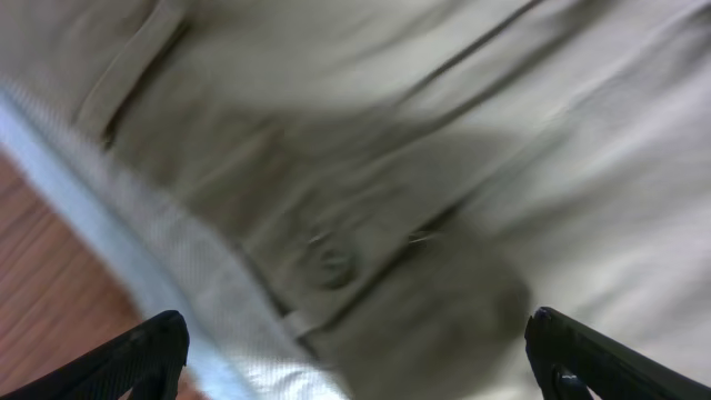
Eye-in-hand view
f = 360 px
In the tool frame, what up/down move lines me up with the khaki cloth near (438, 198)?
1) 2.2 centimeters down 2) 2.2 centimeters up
2) 2.2 centimeters up
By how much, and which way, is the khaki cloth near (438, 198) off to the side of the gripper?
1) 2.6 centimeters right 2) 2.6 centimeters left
1) 2.6 centimeters right
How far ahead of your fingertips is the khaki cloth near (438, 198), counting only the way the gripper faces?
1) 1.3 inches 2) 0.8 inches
1) 1.3 inches
